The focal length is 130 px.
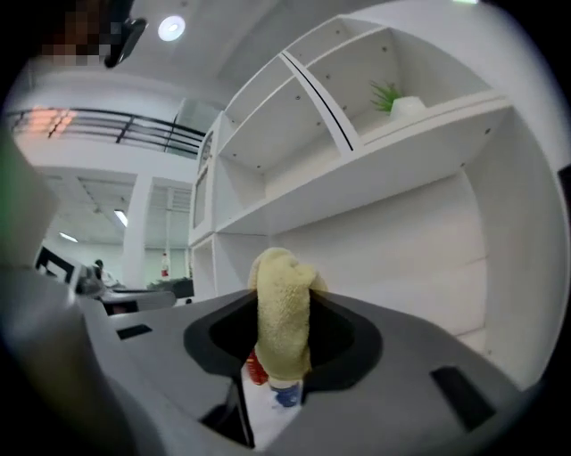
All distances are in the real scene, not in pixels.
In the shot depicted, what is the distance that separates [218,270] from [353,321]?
0.394m

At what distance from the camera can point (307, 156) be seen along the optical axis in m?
0.490

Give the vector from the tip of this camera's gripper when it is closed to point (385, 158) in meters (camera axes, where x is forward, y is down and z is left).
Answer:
(0.044, -0.146, -0.146)

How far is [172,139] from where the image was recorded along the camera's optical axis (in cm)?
175.3

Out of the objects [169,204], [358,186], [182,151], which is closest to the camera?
[358,186]

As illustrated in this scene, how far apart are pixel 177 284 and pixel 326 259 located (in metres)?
1.027

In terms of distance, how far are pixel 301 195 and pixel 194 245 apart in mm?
537

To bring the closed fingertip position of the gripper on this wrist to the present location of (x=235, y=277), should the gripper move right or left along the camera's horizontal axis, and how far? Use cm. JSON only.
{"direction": "left", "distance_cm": 15.0}

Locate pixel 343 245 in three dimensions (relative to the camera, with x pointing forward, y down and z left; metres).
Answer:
(0.384, 0.063, -0.176)

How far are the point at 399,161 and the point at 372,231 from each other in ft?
0.730

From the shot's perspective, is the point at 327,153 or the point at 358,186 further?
the point at 327,153

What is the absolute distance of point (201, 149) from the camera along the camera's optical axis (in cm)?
65.8

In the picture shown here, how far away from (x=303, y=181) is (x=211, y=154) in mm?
474

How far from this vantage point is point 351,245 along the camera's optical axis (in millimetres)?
371

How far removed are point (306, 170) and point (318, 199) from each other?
27.2 cm

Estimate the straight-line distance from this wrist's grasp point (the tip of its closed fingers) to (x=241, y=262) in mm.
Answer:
355

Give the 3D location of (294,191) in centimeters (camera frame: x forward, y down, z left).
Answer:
(22.2, -5.5, -1.5)

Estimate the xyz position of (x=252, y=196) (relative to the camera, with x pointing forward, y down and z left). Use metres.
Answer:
(0.556, -0.121, 0.140)

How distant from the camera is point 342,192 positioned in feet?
0.819

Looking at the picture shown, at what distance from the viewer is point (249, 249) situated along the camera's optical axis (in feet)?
1.522

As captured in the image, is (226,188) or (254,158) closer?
(226,188)

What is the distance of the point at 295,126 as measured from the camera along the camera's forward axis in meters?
0.407

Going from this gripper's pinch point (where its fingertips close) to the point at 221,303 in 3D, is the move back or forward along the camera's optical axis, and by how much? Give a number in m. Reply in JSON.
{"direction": "back", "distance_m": 0.037}

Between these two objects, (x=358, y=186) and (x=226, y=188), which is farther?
(x=226, y=188)

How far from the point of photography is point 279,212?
0.309 meters

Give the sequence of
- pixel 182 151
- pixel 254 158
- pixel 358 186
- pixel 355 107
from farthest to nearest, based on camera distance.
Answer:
1. pixel 182 151
2. pixel 254 158
3. pixel 355 107
4. pixel 358 186

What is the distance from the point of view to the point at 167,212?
2.404 metres
